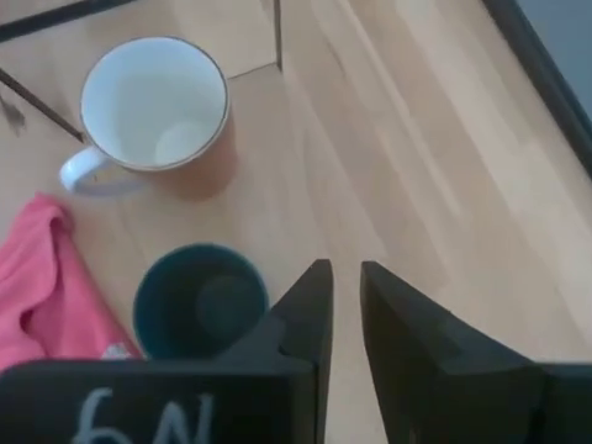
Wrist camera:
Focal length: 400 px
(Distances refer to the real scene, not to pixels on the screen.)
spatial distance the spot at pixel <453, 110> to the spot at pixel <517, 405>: 17.8in
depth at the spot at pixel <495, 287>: 15.8in
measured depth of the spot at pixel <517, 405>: 1.6in
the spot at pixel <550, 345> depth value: 15.4in
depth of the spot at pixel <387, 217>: 16.3in
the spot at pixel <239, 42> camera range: 17.8in
